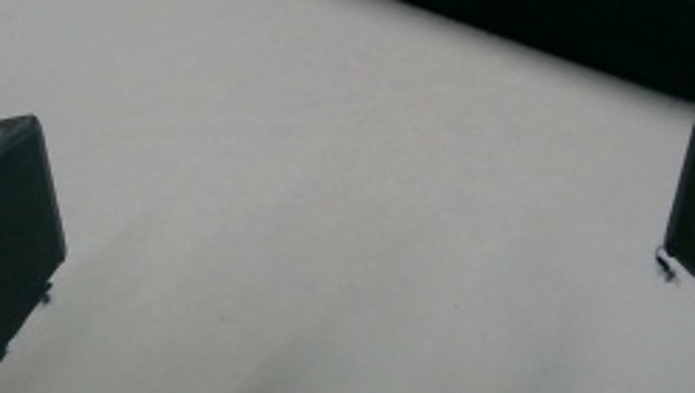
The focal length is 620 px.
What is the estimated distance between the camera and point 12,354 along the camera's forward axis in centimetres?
12.4

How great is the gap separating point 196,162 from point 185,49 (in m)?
0.053

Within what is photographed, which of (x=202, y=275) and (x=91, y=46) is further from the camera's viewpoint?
(x=91, y=46)

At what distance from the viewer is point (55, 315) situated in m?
0.131

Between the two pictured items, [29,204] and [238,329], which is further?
[238,329]

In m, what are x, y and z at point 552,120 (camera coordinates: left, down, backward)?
(-0.063, -0.024, -0.190)

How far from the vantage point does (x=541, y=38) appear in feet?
0.700

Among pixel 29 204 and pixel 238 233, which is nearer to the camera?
pixel 29 204

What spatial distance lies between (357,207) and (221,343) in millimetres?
50

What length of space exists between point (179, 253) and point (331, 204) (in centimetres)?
4.0

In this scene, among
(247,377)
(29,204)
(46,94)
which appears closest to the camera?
(29,204)

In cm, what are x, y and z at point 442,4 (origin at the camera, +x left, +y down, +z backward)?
(-3.4, -7.0, -22.3)

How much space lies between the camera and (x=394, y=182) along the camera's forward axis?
0.546 feet

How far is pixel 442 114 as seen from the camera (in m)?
0.187

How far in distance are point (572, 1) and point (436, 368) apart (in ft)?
0.455

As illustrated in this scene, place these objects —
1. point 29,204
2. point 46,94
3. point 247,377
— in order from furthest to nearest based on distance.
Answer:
1. point 46,94
2. point 247,377
3. point 29,204

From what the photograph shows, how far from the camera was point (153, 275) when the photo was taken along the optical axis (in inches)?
5.51

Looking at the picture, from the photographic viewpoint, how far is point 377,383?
0.419 feet

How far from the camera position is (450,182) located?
0.553 feet

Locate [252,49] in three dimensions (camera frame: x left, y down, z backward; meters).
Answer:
(0.032, -0.049, -0.201)

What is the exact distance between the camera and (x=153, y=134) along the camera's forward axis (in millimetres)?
171

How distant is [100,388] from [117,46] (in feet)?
0.387

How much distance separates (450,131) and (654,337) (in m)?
0.077
